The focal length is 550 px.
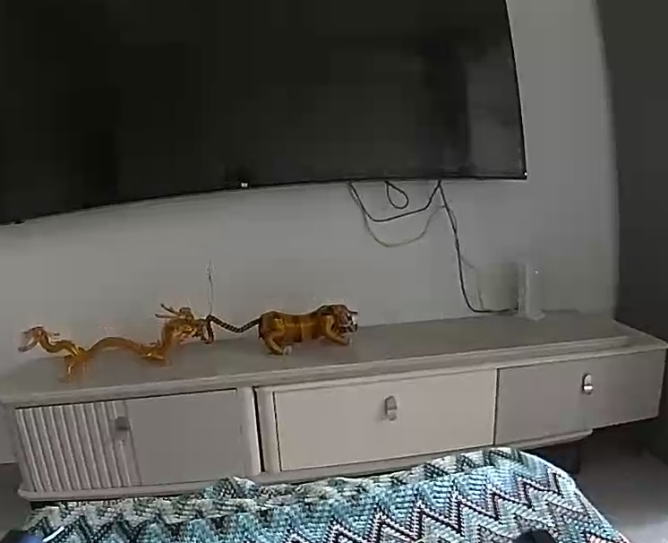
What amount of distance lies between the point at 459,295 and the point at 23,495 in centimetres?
131.1

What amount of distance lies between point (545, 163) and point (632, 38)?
0.52 metres

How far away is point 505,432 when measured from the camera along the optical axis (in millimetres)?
1332

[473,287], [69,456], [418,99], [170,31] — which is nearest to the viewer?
[69,456]

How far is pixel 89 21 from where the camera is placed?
124.6 cm

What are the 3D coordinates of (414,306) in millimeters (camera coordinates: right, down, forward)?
(228, 97, 1554)

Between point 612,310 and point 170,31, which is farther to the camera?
point 612,310

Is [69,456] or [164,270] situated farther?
[164,270]

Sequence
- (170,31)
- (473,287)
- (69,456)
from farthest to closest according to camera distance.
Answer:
(473,287)
(170,31)
(69,456)

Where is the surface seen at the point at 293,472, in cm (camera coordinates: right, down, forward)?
(-9.4, 47.7, 124.7)

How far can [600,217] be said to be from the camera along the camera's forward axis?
163.5 cm

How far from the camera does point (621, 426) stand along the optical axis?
154.0cm

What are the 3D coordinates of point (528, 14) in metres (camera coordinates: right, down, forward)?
(0.609, -0.816, 1.509)

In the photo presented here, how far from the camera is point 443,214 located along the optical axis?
153.3 cm

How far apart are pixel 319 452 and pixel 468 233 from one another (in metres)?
0.75

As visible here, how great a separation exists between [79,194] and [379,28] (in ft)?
2.94

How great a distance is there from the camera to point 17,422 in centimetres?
110.3

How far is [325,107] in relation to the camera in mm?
1393

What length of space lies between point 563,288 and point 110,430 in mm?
1370

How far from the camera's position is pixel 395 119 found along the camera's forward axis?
4.672 ft

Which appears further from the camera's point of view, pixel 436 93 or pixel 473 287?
pixel 473 287

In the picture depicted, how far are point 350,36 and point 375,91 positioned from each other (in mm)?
166

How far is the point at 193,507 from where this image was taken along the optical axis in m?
0.51
